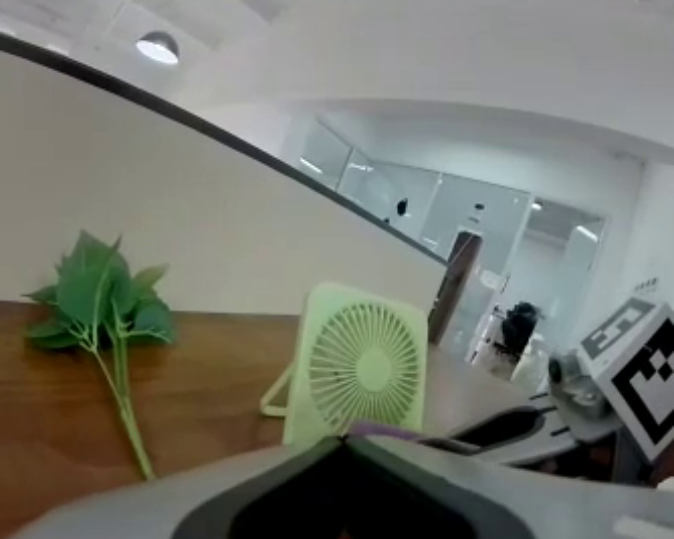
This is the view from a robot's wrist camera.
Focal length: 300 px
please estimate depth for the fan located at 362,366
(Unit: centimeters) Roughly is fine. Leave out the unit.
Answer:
23
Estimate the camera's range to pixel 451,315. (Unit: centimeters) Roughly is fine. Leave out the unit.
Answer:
196
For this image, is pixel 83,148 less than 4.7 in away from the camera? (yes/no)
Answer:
No.
